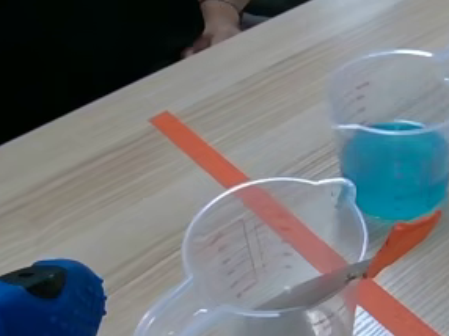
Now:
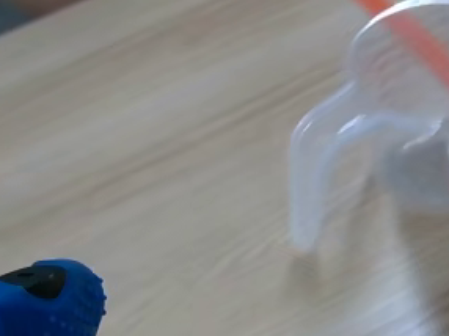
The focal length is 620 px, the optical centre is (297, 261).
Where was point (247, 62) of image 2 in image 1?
[95, 237]
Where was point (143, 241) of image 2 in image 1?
out of view
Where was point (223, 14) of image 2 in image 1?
[68, 190]
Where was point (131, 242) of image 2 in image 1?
out of view
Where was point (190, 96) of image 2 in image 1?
hidden
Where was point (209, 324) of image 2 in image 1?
out of view
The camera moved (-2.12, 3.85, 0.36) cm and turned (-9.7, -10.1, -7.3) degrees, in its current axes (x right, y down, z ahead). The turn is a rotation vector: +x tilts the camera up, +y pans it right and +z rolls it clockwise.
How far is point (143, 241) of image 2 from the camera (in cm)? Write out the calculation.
Same point in image 1: out of view, so can't triangulate
Estimated depth: about 37.2 cm
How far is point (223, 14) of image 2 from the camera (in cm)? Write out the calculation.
Same point in image 1: (68, 190)
Lens distortion: small
Without the rotation = (68, 190) rotated by (9.7, 10.1, 7.3) degrees = (197, 65)
Disparity in y = 65 - 14 = 51 px
Pixels from centre = 65 - 261 = -196 px
Depth = (focal length * move down - pixels from centre * move ahead) / disparity = (620 * 3.85 - (-196) * 0.36) / 51 = (2387 - (-70.56)) / 51 = 2457.56 / 51 = 48.2 cm
